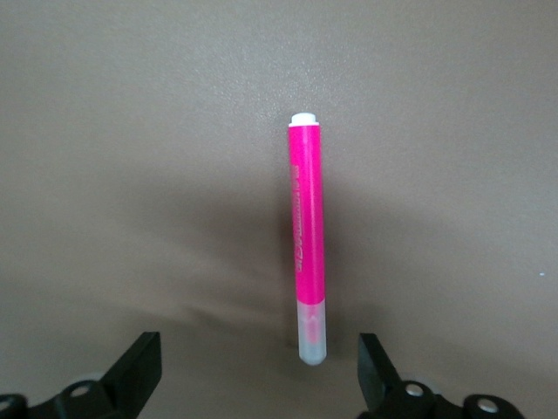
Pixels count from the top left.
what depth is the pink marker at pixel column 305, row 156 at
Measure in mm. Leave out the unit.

147

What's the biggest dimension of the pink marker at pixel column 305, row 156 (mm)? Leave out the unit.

127

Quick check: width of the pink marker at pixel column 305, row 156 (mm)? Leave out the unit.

13

